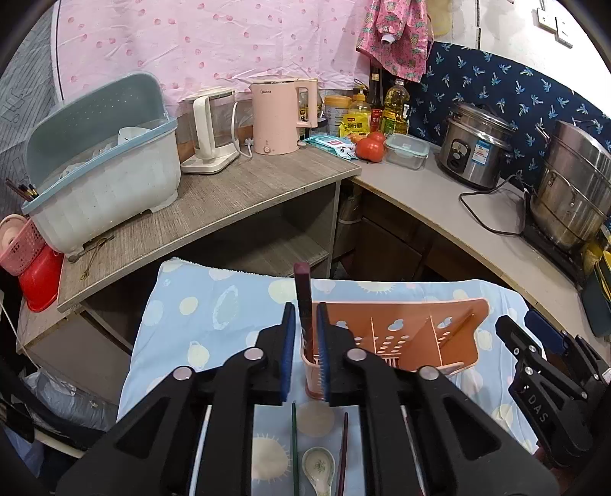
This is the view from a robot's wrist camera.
- Given 30 cm, is the spot at pixel column 187, row 140 nearer the camera than that? Answer yes or no.
- No.
- Is the spot at pixel column 320, row 227 nearer to the camera than the spot at pixel column 351, row 147, or the other way round?
- The spot at pixel column 351, row 147.
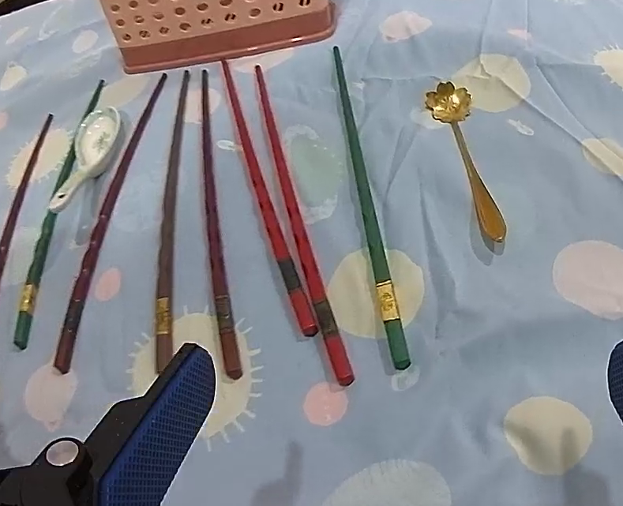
- Given 9.9 cm, is the spot at pixel column 423, row 297 nearer the camera than that? Answer yes or no.
- No.
- Is the spot at pixel column 197, row 82 nearer to the camera than the spot at pixel column 116, row 206, or the other way round?
- The spot at pixel column 116, row 206.
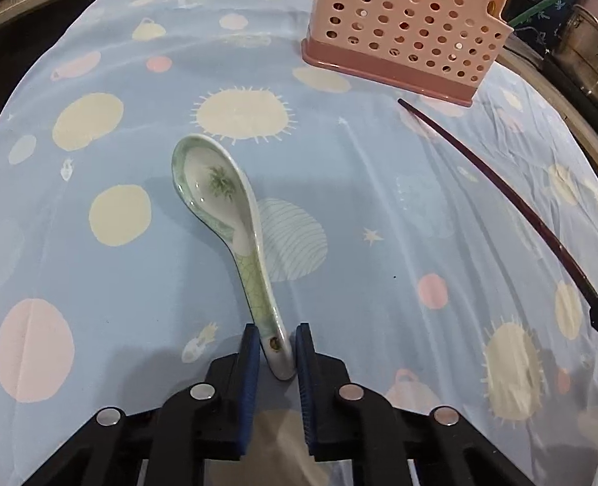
- Given 8.5 cm, is the spot at pixel column 294, row 108 nearer the camera than that? Answer yes or no.
- No.
- Is the spot at pixel column 297, row 213 nearer to the camera than the spot at pixel column 396, row 83, or the other way round?
- The spot at pixel column 297, row 213.
